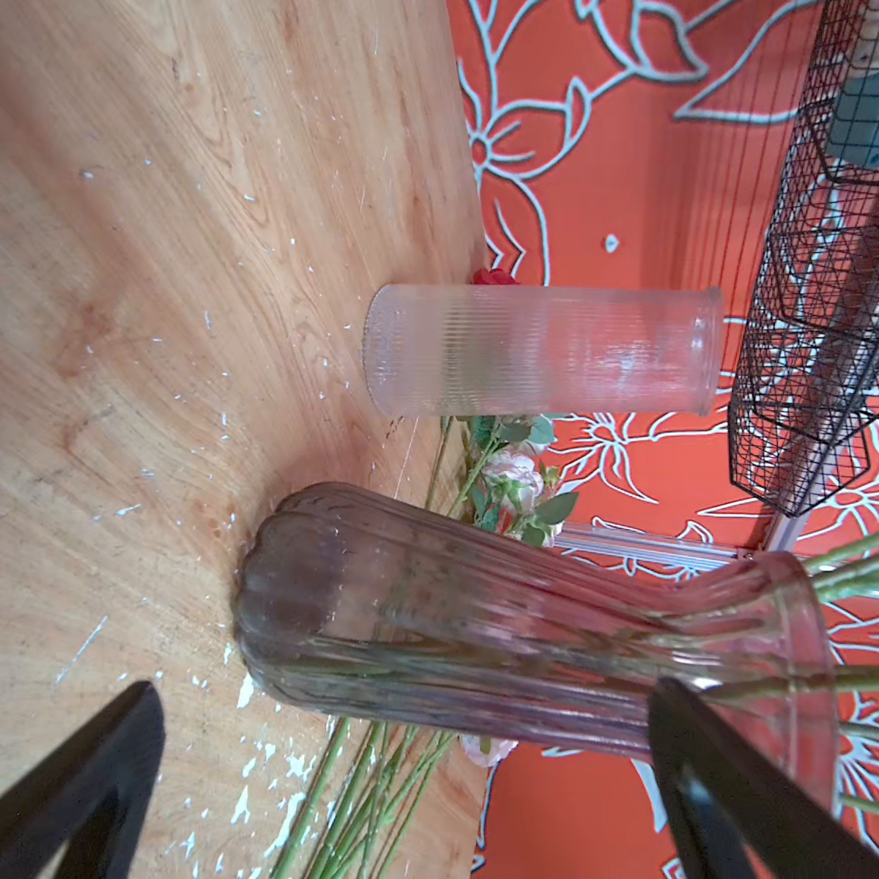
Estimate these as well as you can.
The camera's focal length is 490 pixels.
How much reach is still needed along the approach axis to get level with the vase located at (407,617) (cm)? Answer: approximately 8.5 centimetres
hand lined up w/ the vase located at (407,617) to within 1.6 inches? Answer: no
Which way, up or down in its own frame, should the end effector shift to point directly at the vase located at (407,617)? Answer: down
